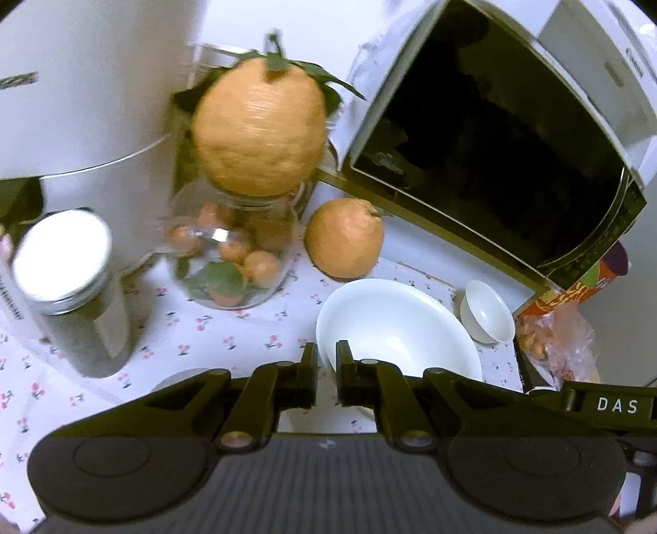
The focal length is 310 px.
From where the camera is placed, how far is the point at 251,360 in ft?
0.874

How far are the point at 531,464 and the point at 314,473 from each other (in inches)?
1.73

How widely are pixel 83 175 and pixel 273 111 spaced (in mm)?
133

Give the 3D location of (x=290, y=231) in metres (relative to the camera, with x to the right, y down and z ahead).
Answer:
(-0.036, -0.049, 0.309)

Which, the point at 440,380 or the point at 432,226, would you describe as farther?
the point at 432,226

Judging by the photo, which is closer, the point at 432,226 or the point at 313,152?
the point at 313,152

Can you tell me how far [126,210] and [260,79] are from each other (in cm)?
14.1

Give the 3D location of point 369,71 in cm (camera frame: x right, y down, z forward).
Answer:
(5.6, -26.5, 32.1)

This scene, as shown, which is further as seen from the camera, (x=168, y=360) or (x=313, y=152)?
(x=168, y=360)

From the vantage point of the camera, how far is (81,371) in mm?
178

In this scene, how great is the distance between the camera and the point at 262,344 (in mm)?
281

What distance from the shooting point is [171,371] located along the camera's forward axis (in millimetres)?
227

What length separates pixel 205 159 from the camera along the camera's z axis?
0.586 feet

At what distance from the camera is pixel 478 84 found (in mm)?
239

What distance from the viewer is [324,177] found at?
1.293 ft

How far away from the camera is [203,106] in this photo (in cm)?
16.4

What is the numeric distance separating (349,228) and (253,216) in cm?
12.0

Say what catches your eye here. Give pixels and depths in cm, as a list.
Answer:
- big orange (259, 127): 15.8 cm
- microwave (493, 144): 28.2 cm
- small white bowl (487, 312): 45.6 cm
- large white bowl (394, 325): 22.8 cm
- metal-lidded jar (66, 288): 11.9 cm
- snack bag (563, 329): 55.5 cm
